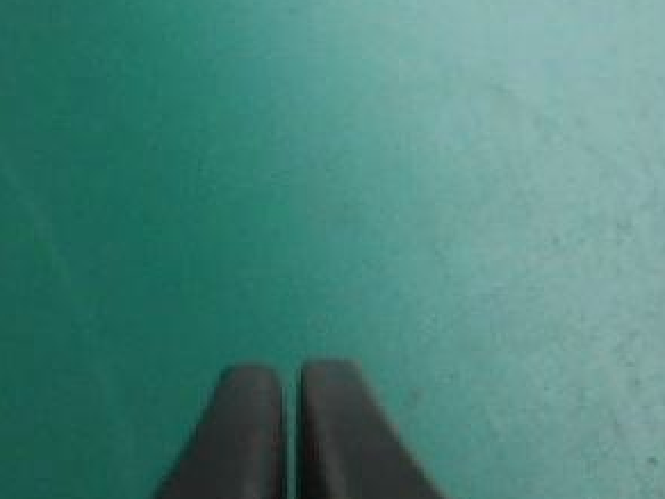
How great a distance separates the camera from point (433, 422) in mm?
465

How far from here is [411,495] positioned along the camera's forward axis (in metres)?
0.091

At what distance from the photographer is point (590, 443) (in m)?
0.450

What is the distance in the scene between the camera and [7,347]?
0.515 metres

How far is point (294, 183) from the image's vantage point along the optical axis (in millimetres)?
511

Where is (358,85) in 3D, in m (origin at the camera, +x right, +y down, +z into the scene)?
(0.012, -0.076, 0.520)

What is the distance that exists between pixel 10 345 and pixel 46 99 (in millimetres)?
125

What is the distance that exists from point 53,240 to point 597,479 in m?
0.262

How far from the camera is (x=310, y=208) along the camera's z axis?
50.5cm

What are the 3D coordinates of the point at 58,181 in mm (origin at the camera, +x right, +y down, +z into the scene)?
(-132, -33, 537)

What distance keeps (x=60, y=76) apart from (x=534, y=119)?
0.774 feet

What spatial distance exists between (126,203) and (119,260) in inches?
1.10

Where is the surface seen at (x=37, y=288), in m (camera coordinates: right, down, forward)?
(-0.137, 0.018, 0.521)

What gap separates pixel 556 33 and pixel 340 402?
16.89 inches

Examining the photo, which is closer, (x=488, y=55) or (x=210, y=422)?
(x=210, y=422)

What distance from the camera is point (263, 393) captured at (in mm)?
109

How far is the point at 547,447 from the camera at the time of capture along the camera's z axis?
0.453 meters

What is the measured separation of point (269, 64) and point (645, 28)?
172 mm

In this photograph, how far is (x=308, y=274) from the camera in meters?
0.495

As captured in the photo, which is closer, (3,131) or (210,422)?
(210,422)
